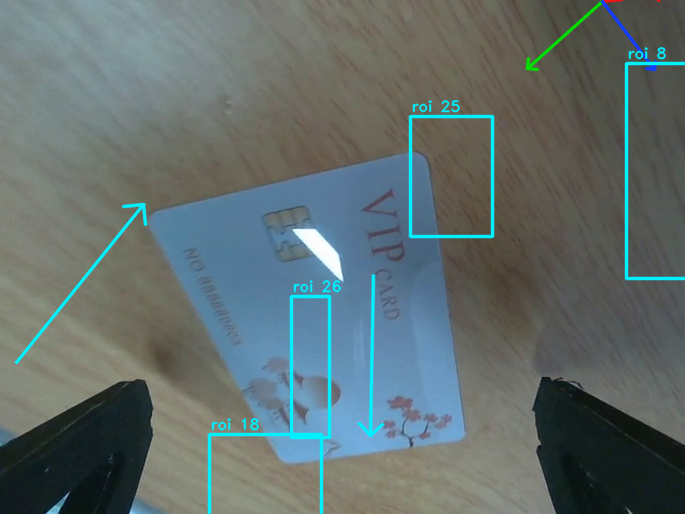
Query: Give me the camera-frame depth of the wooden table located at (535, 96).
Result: 0.068 m
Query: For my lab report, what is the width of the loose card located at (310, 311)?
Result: 0.054 m
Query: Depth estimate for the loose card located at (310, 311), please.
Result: 0.092 m
